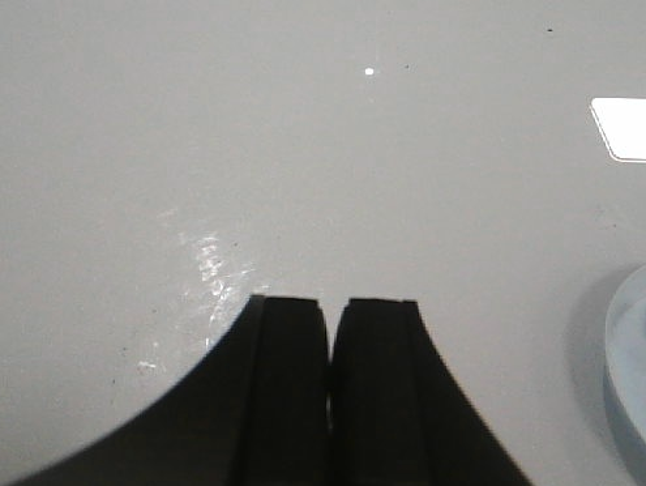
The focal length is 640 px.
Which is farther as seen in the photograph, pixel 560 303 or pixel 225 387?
pixel 560 303

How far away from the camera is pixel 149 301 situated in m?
0.42

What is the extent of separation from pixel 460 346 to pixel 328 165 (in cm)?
18.0

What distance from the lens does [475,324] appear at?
16.46 inches

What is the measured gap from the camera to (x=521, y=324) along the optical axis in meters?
0.42

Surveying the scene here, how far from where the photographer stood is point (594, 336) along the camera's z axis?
1.368 feet

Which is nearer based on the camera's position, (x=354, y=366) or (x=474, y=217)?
(x=354, y=366)

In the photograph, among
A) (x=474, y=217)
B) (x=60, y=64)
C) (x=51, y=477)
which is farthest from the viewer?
(x=60, y=64)

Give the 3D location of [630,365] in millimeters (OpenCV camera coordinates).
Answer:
(191, 75, 402)

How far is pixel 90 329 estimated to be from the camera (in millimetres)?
406

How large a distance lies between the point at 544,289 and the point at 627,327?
5.5 cm

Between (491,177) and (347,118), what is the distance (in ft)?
0.43

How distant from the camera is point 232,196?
48.0 cm

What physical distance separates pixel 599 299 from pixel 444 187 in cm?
13.7

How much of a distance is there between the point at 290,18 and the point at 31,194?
30.6 cm

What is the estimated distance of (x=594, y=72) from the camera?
59.8cm

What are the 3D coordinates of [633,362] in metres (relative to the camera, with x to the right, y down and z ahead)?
(0.193, 0.074, 0.404)

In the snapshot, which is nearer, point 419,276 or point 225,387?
point 225,387

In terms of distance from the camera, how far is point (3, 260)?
43.5 cm

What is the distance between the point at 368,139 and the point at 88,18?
309 mm

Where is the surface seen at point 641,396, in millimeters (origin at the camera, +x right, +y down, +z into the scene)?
(191, 92, 391)

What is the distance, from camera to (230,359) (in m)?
0.10

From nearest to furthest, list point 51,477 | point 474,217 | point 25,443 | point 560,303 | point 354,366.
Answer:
point 51,477, point 354,366, point 25,443, point 560,303, point 474,217
